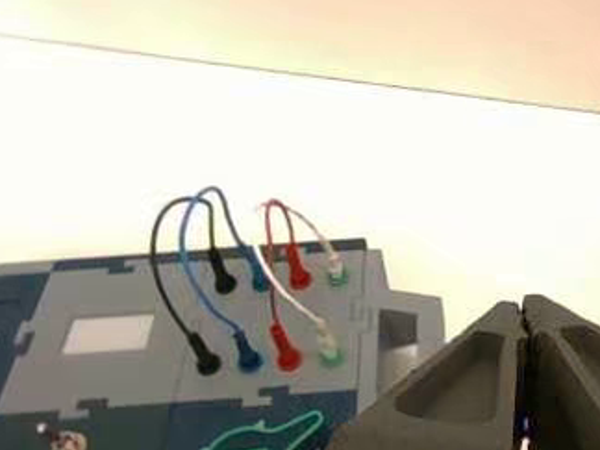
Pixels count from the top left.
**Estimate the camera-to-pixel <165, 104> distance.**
80 centimeters

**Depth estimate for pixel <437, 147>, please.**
68 centimeters

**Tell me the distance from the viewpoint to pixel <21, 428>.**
47 centimeters

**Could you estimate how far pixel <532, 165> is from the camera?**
64 centimeters

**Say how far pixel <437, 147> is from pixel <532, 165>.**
9 centimeters

